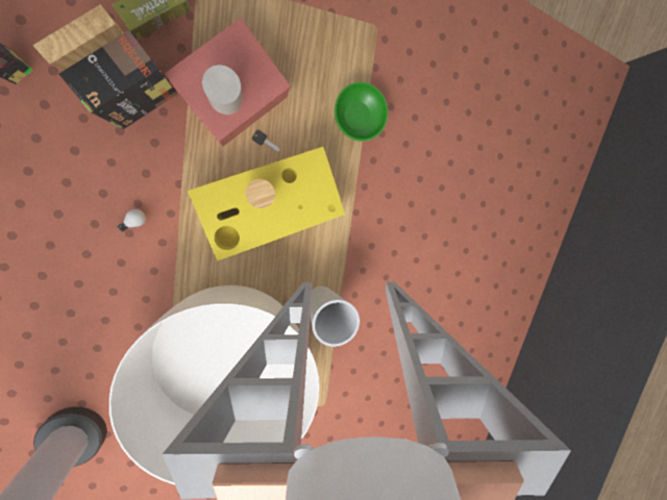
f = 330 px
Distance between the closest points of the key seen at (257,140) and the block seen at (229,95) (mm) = 10 mm
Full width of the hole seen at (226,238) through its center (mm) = 35 mm
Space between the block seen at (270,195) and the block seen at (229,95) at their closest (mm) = 49 mm
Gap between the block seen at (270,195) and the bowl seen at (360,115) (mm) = 46 mm
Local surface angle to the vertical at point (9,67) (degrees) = 0°
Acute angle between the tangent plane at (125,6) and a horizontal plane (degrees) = 0°
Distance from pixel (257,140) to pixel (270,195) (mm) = 129 mm
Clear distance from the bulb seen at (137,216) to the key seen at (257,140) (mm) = 193 mm
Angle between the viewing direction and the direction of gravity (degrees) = 16°
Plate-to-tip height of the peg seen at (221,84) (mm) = 51 mm
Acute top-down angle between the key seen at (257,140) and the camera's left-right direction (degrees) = 32°
